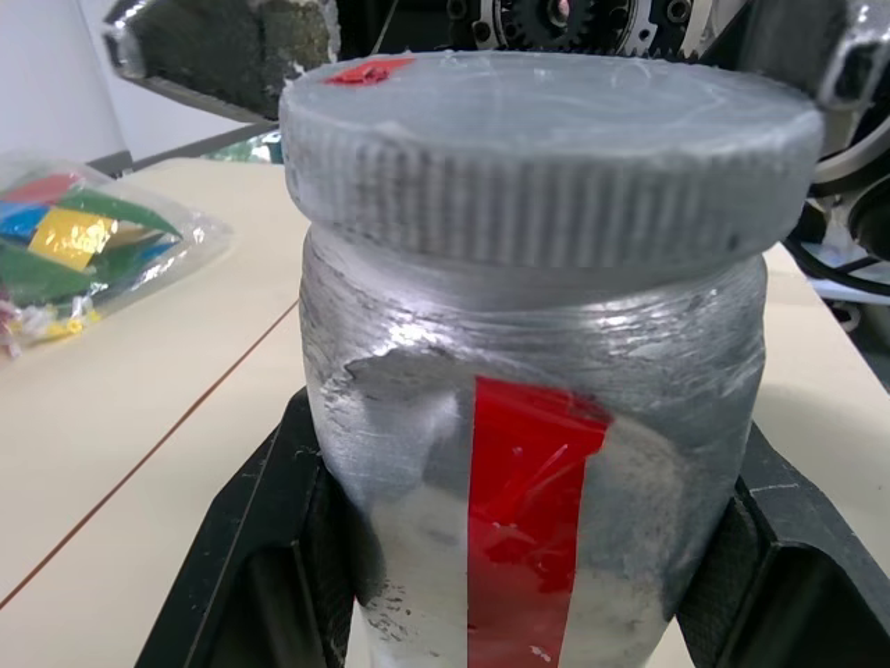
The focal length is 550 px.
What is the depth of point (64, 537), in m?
0.20
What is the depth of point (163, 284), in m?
0.37
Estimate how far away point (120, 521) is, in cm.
20.4
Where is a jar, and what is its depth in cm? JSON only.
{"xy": [534, 458], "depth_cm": 5.4}
